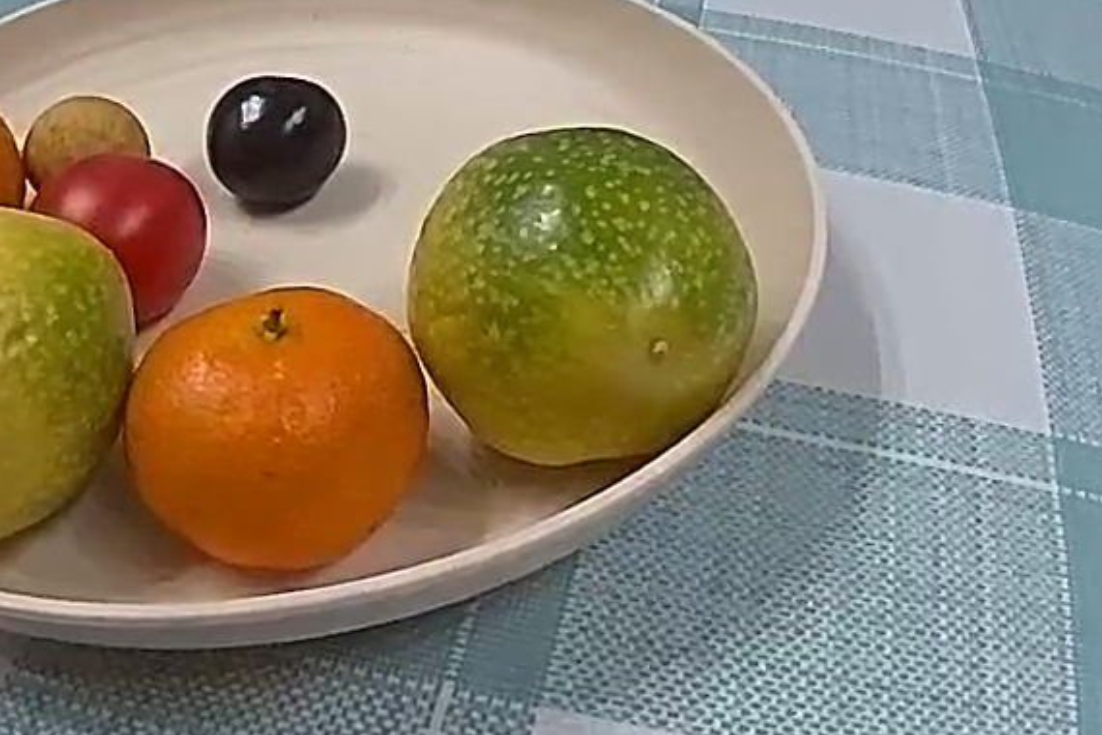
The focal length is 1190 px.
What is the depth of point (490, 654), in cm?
16.2
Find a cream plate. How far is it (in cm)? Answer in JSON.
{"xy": [447, 53], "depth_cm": 25.4}
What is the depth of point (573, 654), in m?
0.16
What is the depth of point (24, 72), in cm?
25.0
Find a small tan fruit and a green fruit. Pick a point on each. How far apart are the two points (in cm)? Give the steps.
Small tan fruit: pixel (84, 122), depth ~ 21.2 cm
Green fruit: pixel (577, 271), depth ~ 14.1 cm
Offset across the image ~ 9.3 cm
Depth offset = 21.2 - 14.1 = 7.1 cm
Distance = sqrt(offset across the image**2 + depth offset**2) = sqrt(9.3**2 + 7.1**2) = 11.7 cm
